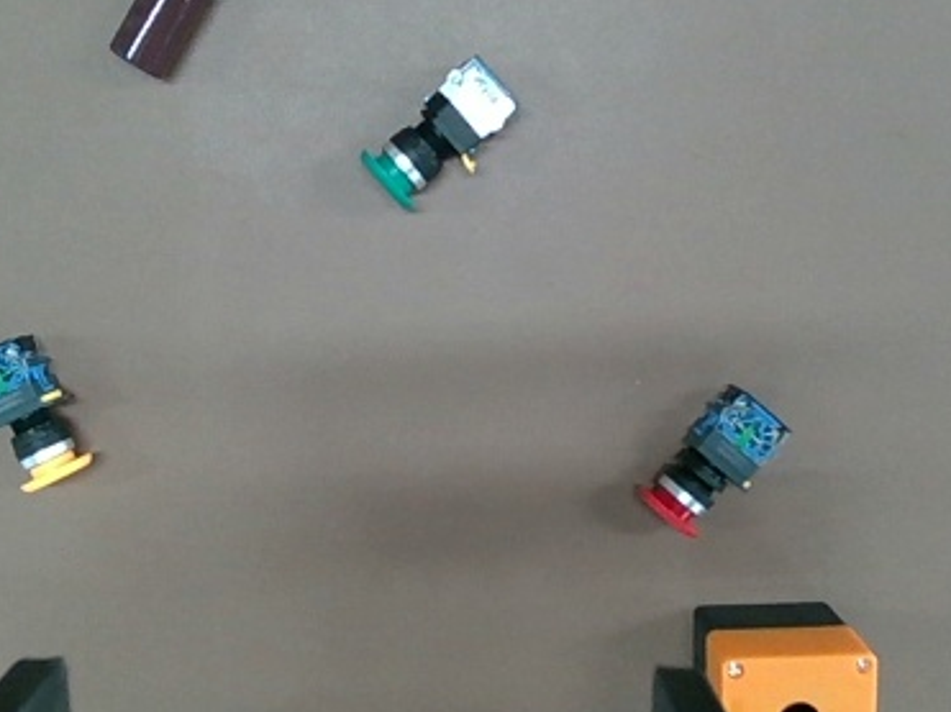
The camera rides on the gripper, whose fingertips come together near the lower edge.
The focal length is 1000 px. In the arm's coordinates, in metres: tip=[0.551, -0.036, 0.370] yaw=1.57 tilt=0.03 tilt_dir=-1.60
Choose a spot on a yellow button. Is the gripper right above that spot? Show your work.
Yellow button: pixel (24, 408)
Spot straight below the gripper: (431, 358)
Offset right in the image ≈ -0.211 m
Offset up in the image ≈ -0.021 m
Image right, in the arm's axes = (cos(yaw), sin(yaw)) = (cos(1.57), sin(1.57)) = (0.001, 1.000)
Image up, in the arm's axes = (-sin(yaw), cos(yaw)) = (-1.000, 0.001)
Move = offset right · image right + offset up · image up = -0.211 · (0.001, 1.000) + (-0.021) · (-1.000, 0.001) = (0.021, -0.211) m
Target = tip + move = (0.551, -0.036) + (0.021, -0.211) = (0.572, -0.247) m
Length of the move = √(0.021² + (-0.211)²) = 0.212 m
Lined up (within 0.02 m)? 0.212 ≥ 0.02, so no
